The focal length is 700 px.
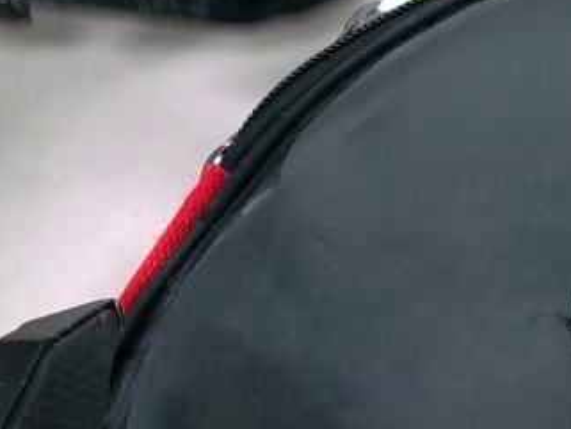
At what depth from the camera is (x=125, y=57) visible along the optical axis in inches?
7.60

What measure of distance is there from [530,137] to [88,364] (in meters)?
0.083

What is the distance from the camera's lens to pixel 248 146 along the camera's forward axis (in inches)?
4.95

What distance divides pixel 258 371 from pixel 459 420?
31mm

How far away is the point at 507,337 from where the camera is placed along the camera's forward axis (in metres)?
0.107

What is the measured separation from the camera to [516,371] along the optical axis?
0.104 metres

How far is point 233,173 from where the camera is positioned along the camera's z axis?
4.80 inches

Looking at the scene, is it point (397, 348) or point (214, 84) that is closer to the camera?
point (397, 348)

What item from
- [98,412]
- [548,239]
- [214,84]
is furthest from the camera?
[214,84]

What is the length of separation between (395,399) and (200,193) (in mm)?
48

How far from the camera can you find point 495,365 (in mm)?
106

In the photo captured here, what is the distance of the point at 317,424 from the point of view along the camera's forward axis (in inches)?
4.11

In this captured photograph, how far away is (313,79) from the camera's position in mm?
130

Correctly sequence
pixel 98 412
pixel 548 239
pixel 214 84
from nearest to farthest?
pixel 98 412 → pixel 548 239 → pixel 214 84

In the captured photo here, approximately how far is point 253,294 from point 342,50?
51 mm

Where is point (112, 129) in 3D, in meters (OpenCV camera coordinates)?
(-0.044, -0.022, 0.181)

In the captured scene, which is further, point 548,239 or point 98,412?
point 548,239

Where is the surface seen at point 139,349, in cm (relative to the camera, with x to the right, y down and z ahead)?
(-2.3, 2.1, 10.9)

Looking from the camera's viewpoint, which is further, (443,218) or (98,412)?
(443,218)

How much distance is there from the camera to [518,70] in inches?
5.07

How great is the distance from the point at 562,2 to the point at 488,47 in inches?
0.66

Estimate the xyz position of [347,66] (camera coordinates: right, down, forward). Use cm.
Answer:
(1.2, -2.7, 13.0)

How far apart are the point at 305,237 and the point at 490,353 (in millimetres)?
35
